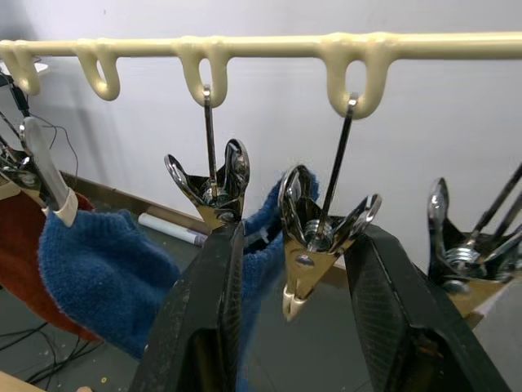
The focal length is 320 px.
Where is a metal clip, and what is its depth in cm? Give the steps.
Pixel: (318, 237)
Edges: (283, 179), (356, 238)
Size in pixels = √((356 − 283)² + (238 − 179)²) = 94 px
Physical size ≈ 2.9 cm
Distance = focal length × physical size / size in pixels = 320 × 2.9 / 94 = 9.9 cm
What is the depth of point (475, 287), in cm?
9.2
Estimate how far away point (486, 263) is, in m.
0.09
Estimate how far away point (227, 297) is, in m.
0.07
